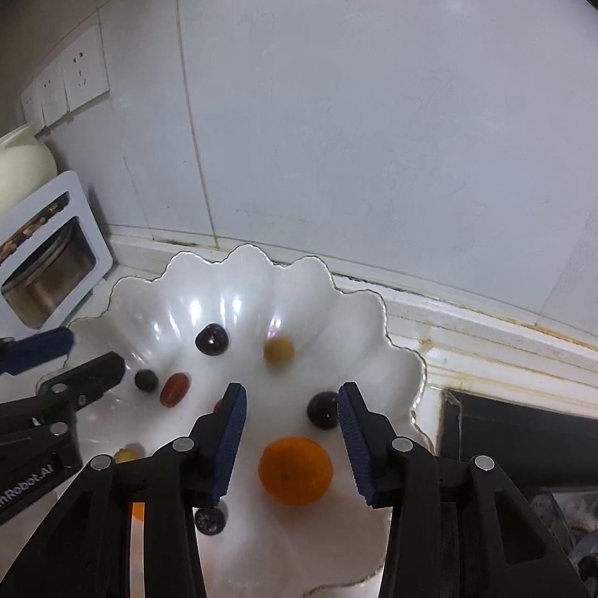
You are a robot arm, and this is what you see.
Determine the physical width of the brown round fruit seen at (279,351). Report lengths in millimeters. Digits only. 29
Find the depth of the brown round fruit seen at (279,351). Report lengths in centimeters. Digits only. 24.7
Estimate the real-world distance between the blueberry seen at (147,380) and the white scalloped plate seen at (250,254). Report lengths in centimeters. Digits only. 14.7
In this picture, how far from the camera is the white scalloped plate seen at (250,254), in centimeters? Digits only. 25.3
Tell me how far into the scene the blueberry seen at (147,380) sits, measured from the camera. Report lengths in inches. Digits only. 9.0
